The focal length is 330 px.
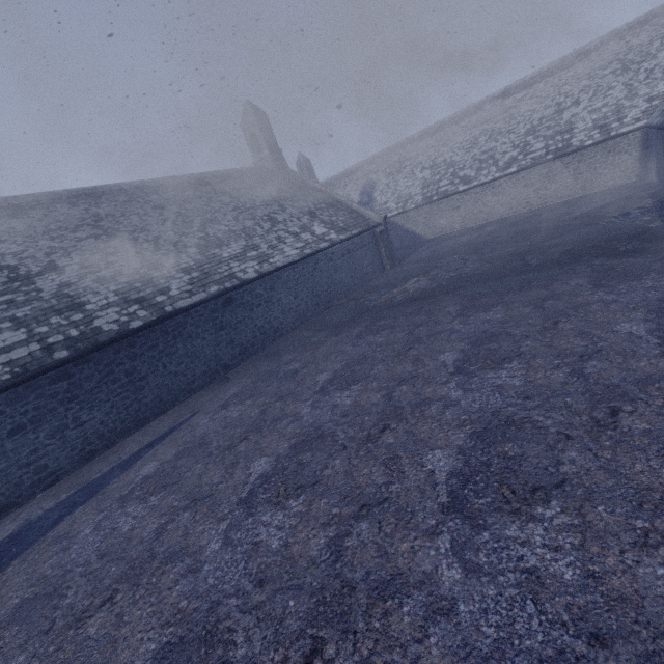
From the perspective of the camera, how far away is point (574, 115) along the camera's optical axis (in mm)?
21609

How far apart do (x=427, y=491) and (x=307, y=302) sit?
12.4 meters

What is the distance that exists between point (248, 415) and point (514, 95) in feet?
103

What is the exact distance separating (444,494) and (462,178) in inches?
1068

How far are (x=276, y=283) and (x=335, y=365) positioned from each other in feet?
21.5

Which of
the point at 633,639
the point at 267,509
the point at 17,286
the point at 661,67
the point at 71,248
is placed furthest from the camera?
the point at 661,67

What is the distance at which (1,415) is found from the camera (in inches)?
319

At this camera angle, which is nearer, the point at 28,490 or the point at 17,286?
the point at 28,490

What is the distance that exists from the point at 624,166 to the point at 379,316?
19.8m

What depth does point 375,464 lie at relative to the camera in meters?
5.24

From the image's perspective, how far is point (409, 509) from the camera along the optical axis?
13.9 feet

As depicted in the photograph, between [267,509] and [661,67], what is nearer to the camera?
[267,509]

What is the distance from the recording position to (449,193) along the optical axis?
85.7 ft

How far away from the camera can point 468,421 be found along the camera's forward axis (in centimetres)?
540

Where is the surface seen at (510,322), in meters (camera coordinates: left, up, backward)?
(-4.42, 0.24, -8.20)

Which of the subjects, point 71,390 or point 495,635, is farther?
point 71,390

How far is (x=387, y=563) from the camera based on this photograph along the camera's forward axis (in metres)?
3.71

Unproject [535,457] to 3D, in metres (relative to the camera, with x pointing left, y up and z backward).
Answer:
(-2.65, -1.63, -4.32)

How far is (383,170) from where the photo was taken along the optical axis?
3291 centimetres

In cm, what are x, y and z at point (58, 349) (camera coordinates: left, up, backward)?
(748, -47, -909)

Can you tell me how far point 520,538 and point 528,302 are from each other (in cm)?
705

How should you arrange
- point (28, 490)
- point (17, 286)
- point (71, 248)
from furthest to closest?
point (71, 248)
point (17, 286)
point (28, 490)

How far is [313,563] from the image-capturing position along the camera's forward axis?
4.02 m
